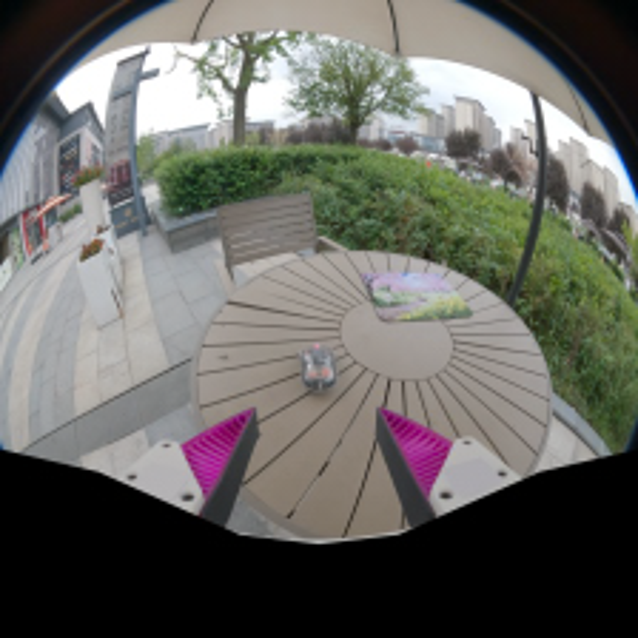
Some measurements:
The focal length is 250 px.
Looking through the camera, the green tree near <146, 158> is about 348 centimeters away.
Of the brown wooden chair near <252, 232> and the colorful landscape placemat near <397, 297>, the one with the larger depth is the brown wooden chair.
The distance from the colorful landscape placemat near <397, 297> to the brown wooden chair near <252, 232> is 82 centimeters.
